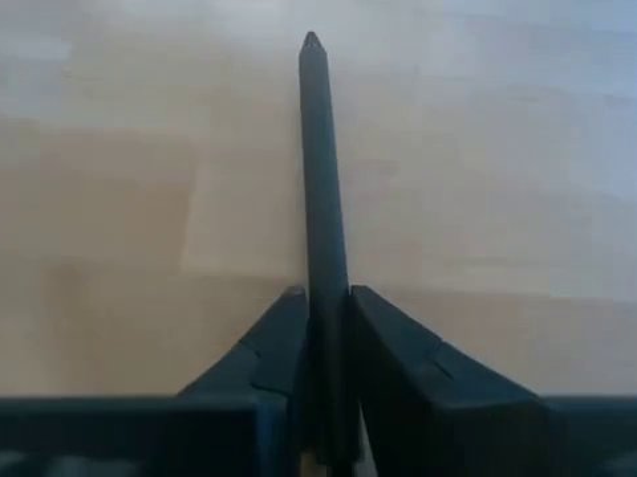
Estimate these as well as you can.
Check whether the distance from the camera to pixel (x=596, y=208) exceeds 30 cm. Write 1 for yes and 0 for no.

0

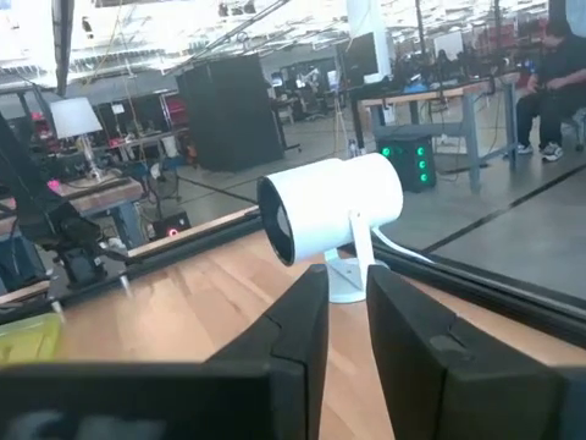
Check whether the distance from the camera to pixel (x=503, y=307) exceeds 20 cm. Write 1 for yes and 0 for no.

1

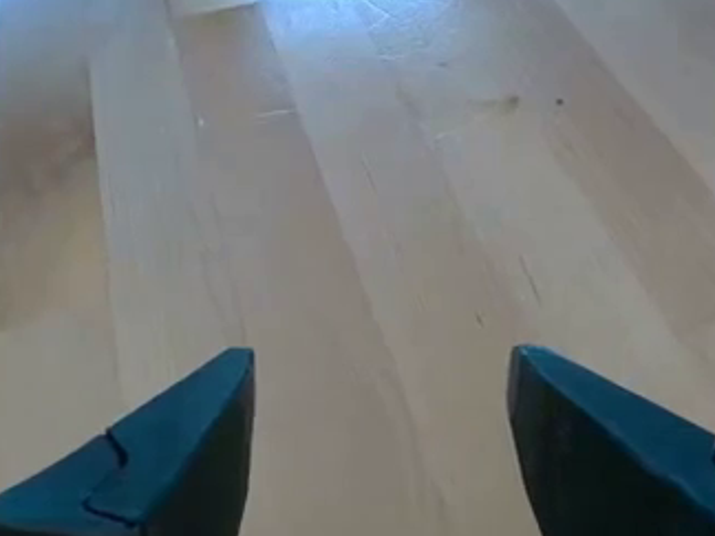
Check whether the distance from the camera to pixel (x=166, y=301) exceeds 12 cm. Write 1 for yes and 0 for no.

1

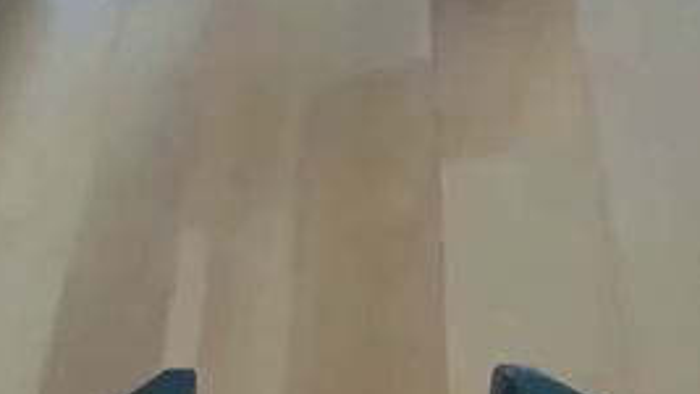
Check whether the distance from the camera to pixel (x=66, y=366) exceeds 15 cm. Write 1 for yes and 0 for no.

1

